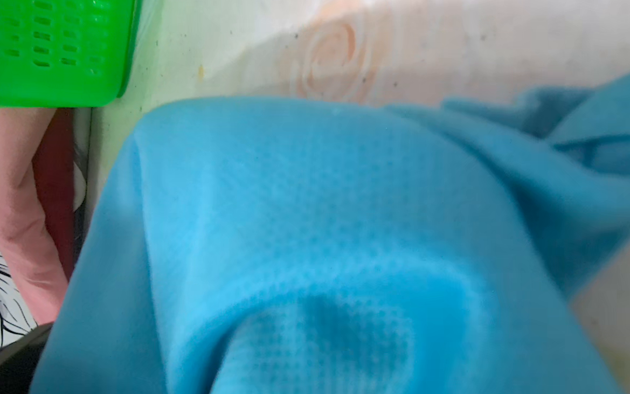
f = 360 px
Prompt: What's the distance from my viewpoint to the point at (507, 12)?
Response: about 0.070 m

Prompt: What's the distance from my viewpoint to the point at (125, 154)?
Response: about 0.099 m

Prompt: What's the distance from my viewpoint to the point at (5, 74)?
Response: about 0.217 m

Prompt: What's the distance from my viewpoint to the point at (408, 51)?
Response: about 0.088 m

Prompt: What's the distance from my viewpoint to the point at (373, 95)?
Response: about 0.097 m

Prompt: What's the distance from my viewpoint to the point at (61, 55)?
Response: about 0.226 m

Prompt: What's the z-distance of the point at (133, 205) from the camera?
Response: about 0.093 m

Prompt: The point at (507, 12) from the point at (133, 205), distance?
Response: about 0.091 m

